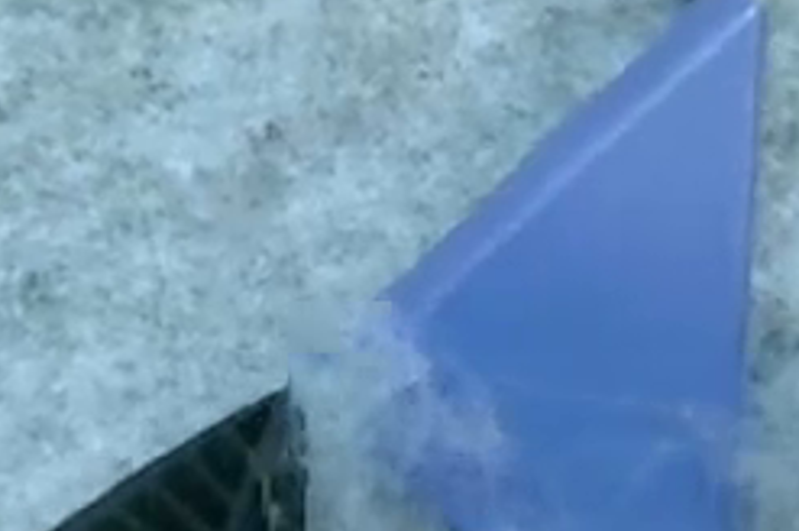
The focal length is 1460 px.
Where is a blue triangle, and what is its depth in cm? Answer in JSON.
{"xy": [580, 309], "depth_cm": 11.1}
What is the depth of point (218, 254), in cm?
12.1
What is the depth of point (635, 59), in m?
0.112
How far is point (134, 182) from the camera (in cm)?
11.9
